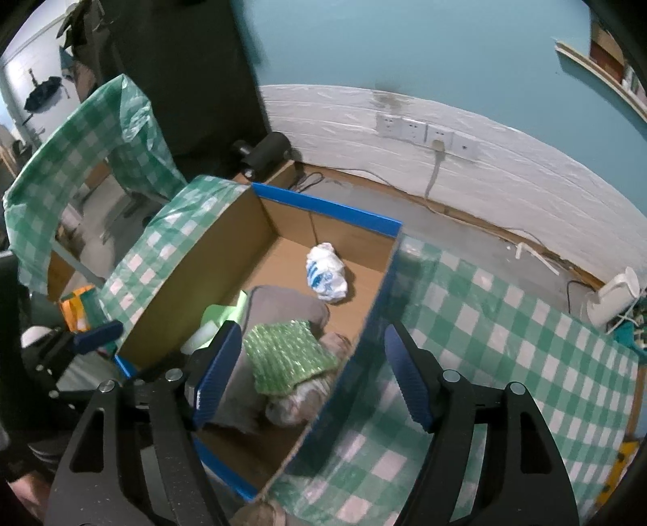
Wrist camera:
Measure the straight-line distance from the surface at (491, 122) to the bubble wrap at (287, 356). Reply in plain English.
It's about 0.762 m.

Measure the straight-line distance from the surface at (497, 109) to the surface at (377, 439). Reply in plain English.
It's about 0.784 m.

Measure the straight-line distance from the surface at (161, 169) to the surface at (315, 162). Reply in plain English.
It's about 0.671 m.

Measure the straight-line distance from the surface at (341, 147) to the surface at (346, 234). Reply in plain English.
It's about 0.710 m.

